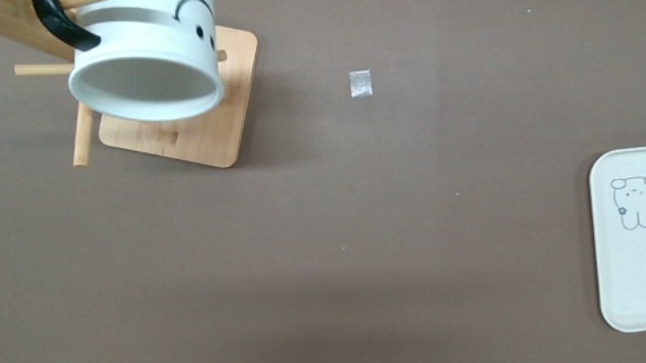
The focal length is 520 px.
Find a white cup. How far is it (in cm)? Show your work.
Location: (145, 45)
Edge pixels: (58, 37), (213, 19)
Apparent size = √((213 - 58)² + (37 - 19)²) = 156 px
Physical size ≈ 9.1 cm
Distance = focal length · physical size / apparent size = 520 · 9.1 / 156 = 30.3 cm
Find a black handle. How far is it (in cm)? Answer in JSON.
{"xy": [53, 17], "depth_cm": 28.1}
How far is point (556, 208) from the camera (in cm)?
61.1
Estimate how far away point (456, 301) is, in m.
0.612
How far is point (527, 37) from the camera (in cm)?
60.3
